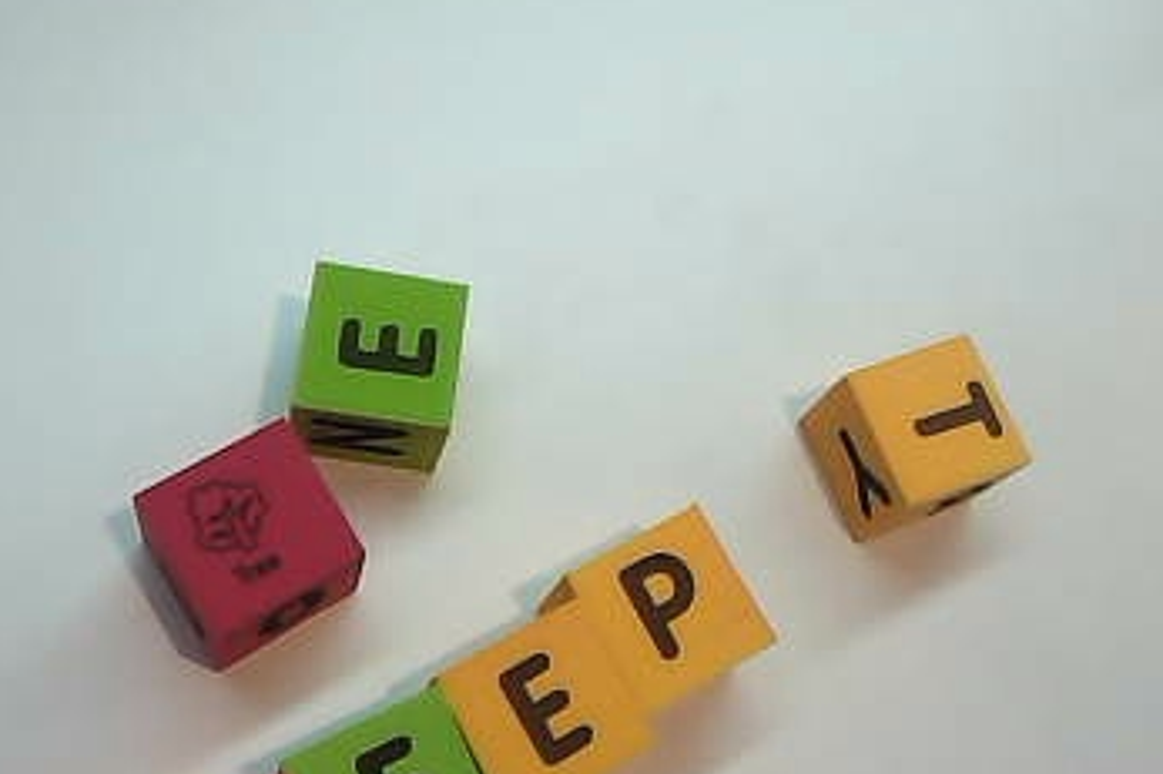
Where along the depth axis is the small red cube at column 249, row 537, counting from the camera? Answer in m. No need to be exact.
0.45

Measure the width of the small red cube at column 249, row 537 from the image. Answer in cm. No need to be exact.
6

